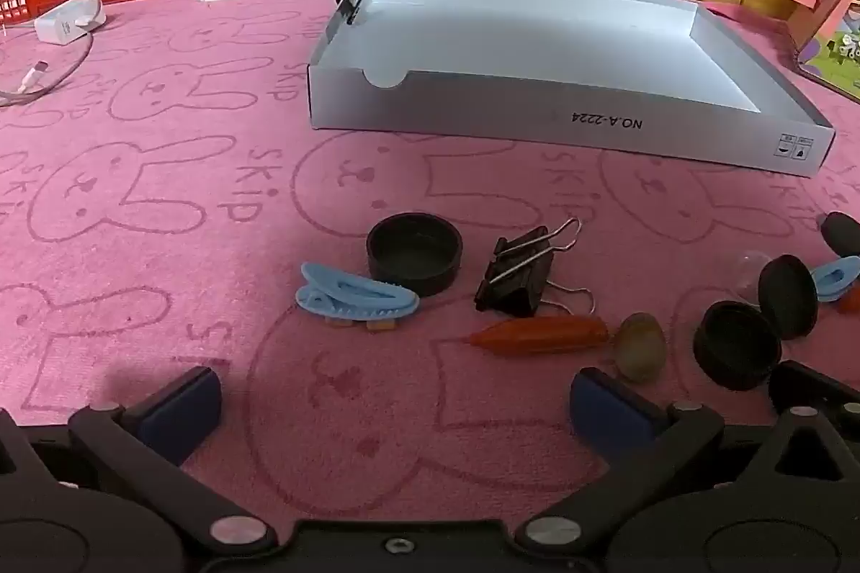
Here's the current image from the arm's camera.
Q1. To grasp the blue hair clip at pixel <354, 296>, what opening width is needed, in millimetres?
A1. 16 mm.

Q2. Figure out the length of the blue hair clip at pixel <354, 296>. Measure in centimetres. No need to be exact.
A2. 4 cm.

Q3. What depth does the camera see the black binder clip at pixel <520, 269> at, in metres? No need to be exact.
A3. 0.18 m.

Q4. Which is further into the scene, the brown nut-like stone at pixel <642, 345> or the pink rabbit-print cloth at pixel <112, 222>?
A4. The pink rabbit-print cloth.

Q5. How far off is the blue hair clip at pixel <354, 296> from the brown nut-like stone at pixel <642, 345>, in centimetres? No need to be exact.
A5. 9 cm.

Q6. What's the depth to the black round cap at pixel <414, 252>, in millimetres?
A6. 193 mm.

